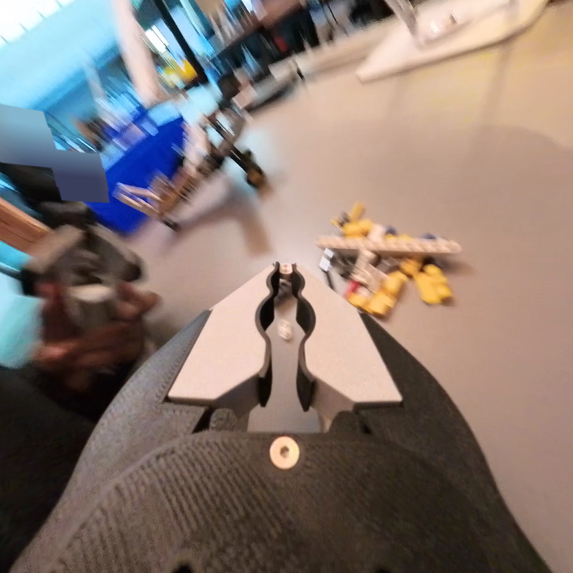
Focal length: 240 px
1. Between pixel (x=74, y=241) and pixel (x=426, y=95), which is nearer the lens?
Pixel (x=74, y=241).
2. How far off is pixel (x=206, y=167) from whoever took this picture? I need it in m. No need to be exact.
About 0.27 m.
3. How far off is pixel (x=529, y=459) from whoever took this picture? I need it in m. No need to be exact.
About 0.10 m.
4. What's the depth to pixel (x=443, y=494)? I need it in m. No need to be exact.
About 0.04 m.
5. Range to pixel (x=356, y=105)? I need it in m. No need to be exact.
About 0.37 m.
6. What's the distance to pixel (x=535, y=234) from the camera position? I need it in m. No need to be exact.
About 0.15 m.
